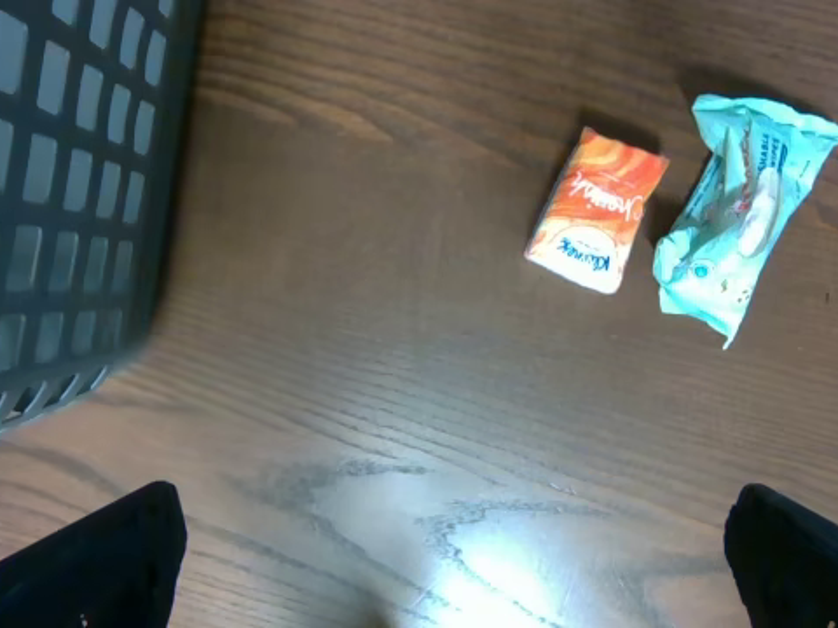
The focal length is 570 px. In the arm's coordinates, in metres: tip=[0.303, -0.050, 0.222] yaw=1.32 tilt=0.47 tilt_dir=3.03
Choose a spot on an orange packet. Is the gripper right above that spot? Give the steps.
Orange packet: pixel (582, 241)
Where the gripper would land: (479, 376)
Offset right in the picture ≈ 0.053 m
Offset up in the picture ≈ 0.072 m
Picture right, in the arm's axes = (cos(yaw), sin(yaw)) = (cos(1.32), sin(1.32)) = (0.248, 0.969)
Picture up, in the arm's axes = (-sin(yaw), cos(yaw)) = (-0.969, 0.248)
Move = offset right × picture right + offset up × picture up = 0.053 × (0.248, 0.969) + 0.072 × (-0.969, 0.248) = (-0.057, 0.069) m
Target = tip + move = (0.303, -0.050) + (-0.057, 0.069) = (0.246, 0.019) m
Distance to move = √((-0.057)² + 0.069²) = 0.089 m
Lined up (within 0.02 m)? 0.089 ≥ 0.02, so no
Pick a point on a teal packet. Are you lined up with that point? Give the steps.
Teal packet: pixel (772, 142)
Where the gripper would land: (479, 376)
Offset right in the picture ≈ 0.141 m
Offset up in the picture ≈ 0.119 m
Picture right, in the arm's axes = (cos(yaw), sin(yaw)) = (cos(1.32), sin(1.32)) = (0.248, 0.969)
Picture up, in the arm's axes = (-sin(yaw), cos(yaw)) = (-0.969, 0.248)
Move = offset right × picture right + offset up × picture up = 0.141 × (0.248, 0.969) + 0.119 × (-0.969, 0.248) = (-0.080, 0.166) m
Target = tip + move = (0.303, -0.050) + (-0.080, 0.166) = (0.223, 0.116) m
Distance to move = √((-0.080)² + 0.166²) = 0.184 m
Lined up (within 0.02 m)? 0.184 ≥ 0.02, so no
